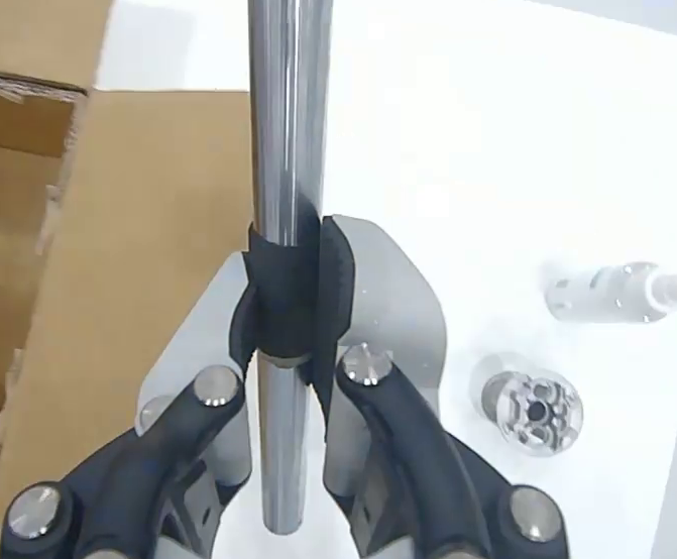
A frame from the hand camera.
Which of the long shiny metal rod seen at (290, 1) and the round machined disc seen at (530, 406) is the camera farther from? Probably the round machined disc.
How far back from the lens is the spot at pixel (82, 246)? It's roughly 22.2 centimetres from the lens.
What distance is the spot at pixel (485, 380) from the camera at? 39.8 centimetres or so.
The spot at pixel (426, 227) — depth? Estimated at 40.2 centimetres.
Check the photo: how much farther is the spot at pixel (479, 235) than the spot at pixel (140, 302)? That's about 19.5 centimetres.
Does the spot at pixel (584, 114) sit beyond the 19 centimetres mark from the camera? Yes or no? Yes
